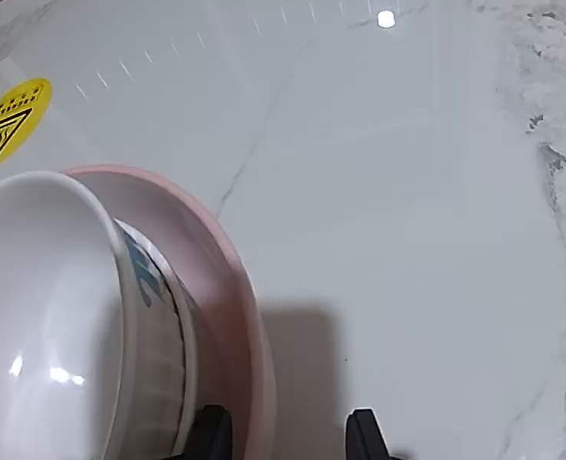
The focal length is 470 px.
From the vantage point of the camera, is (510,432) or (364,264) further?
(364,264)

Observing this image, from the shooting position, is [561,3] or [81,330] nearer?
[81,330]

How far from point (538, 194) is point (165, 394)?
0.583 feet

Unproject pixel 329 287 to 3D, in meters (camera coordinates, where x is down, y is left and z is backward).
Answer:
(0.024, -0.020, -0.194)

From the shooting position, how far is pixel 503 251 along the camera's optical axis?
181 millimetres

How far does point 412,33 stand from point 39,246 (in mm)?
233

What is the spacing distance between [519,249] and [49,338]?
19.1 centimetres

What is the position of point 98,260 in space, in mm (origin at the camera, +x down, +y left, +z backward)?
(9, 63, -151)

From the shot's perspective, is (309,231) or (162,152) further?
(162,152)

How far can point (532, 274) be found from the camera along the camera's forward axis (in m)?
0.17

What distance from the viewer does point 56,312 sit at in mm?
155

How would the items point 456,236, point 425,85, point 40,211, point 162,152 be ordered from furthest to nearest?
point 162,152 → point 425,85 → point 456,236 → point 40,211

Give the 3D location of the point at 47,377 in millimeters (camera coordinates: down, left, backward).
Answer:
(52, 88, -151)

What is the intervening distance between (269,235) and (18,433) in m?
0.14

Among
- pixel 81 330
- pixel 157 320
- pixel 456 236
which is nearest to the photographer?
pixel 157 320

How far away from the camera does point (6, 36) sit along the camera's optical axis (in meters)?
0.45

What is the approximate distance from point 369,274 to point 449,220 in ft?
0.14

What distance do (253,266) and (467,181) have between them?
105 millimetres

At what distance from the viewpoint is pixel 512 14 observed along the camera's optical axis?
0.25 meters

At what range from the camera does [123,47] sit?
33.4 cm

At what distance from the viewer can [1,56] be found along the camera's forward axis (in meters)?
0.42

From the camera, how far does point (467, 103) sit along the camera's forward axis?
224mm

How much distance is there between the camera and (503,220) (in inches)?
7.41
